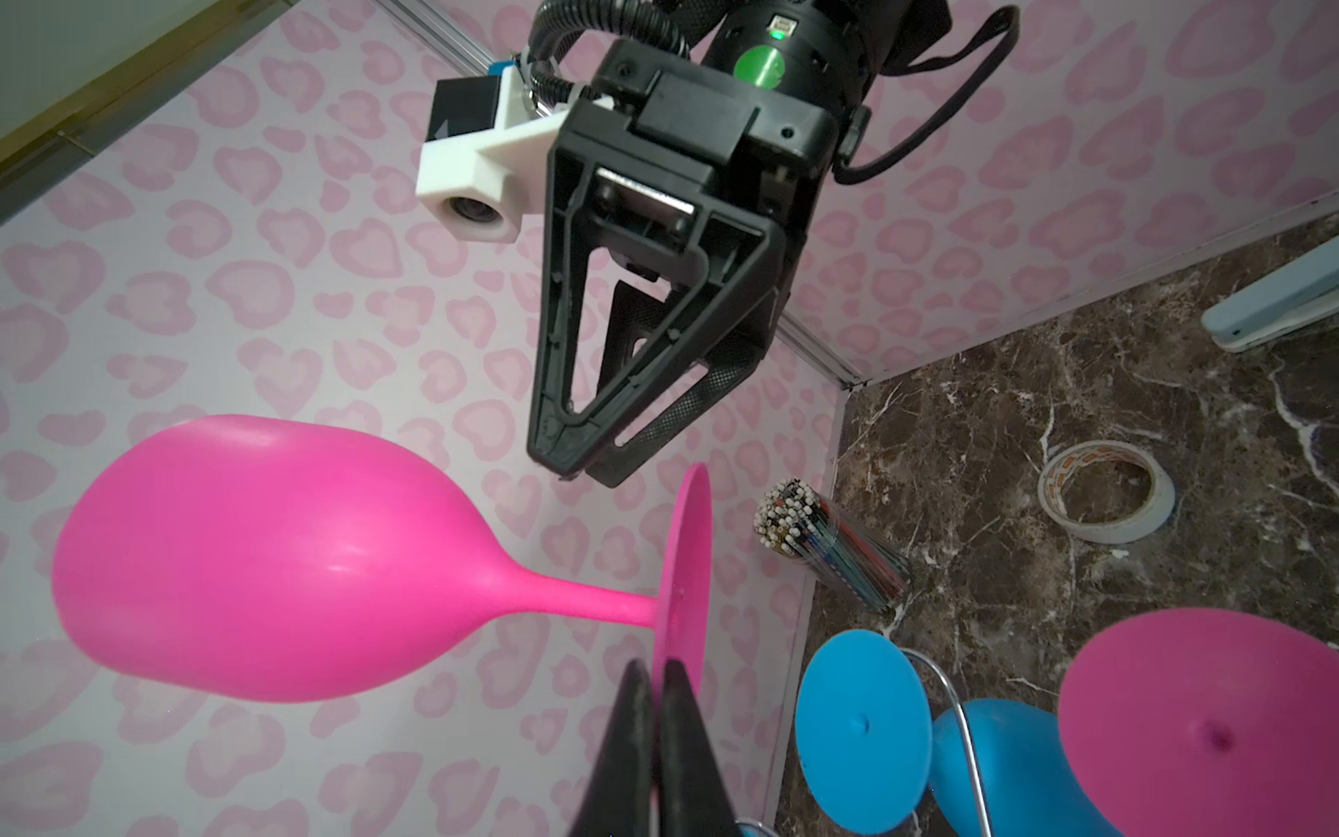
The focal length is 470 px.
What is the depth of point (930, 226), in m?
0.63
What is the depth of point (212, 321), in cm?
46.1
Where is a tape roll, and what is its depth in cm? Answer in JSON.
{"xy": [1123, 530], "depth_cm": 41.4}
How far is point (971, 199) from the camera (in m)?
0.59
